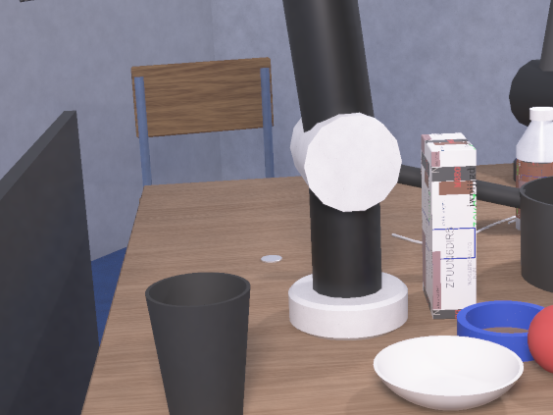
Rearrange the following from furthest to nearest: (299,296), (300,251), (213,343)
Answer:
1. (300,251)
2. (299,296)
3. (213,343)

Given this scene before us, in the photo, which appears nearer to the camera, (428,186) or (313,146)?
(313,146)

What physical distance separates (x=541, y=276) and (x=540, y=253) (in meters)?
0.025

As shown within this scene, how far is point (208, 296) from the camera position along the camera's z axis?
805 millimetres

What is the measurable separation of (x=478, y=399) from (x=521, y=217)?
364mm

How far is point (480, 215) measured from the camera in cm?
134.7

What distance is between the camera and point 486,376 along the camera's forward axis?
0.831 meters

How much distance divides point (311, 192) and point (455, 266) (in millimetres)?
159

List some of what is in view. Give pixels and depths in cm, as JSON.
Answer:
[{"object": "box", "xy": [448, 223], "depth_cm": 95.6}, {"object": "bowl", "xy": [448, 371], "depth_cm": 84.9}]

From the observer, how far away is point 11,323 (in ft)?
3.371

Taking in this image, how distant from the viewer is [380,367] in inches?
32.34

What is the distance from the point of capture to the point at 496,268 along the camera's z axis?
1.126m

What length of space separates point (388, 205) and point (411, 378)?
1.978 feet

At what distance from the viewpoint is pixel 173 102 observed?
2965mm

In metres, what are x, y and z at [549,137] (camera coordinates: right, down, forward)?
(0.339, -0.086, 1.227)

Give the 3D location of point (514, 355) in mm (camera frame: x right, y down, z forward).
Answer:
(197, 122, 819)

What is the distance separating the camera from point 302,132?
37.17 inches
